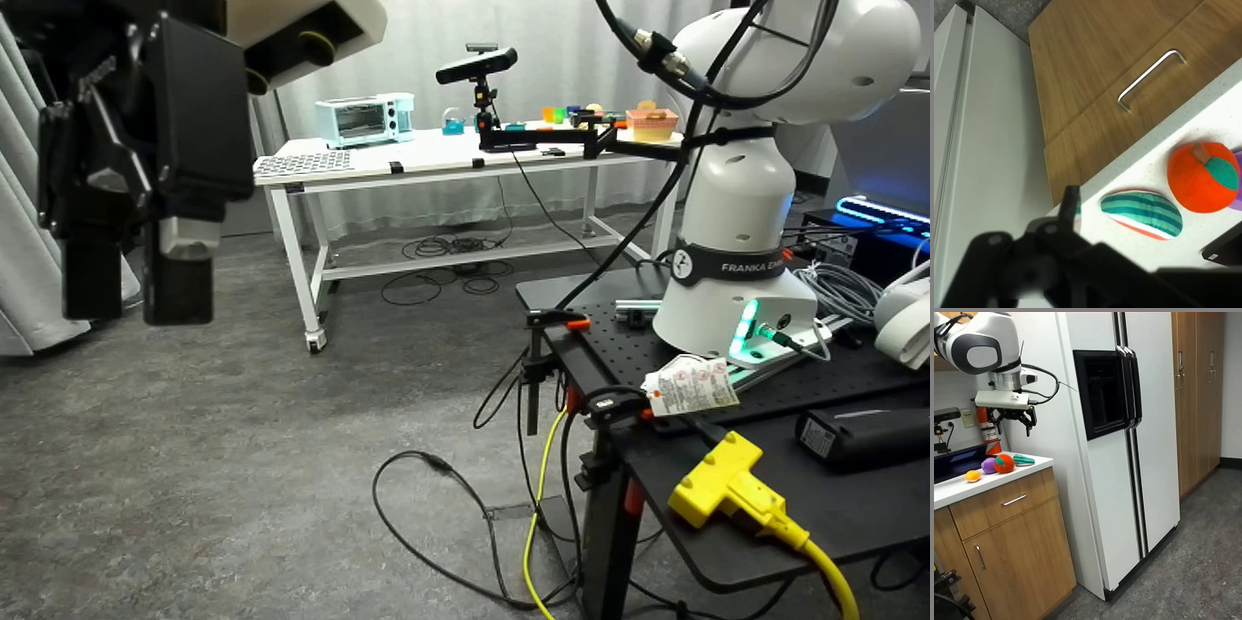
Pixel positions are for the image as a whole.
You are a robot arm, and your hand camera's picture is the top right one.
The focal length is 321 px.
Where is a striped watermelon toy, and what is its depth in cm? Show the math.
Location: (1142, 210)
Opposite edges: (1106, 196), (1183, 226)
Apparent size = sqrt((1183 - 1106)^2 + (226 - 196)^2) = 83 px
Actual size: about 10.5 cm
Distance from the camera = focal length * actual size / apparent size = 321 * 10.5 / 83 = 40.6 cm
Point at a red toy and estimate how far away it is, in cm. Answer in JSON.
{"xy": [1194, 180], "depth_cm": 34.2}
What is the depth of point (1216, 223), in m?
0.50
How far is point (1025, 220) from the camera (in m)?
0.55
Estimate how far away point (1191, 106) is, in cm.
36.6
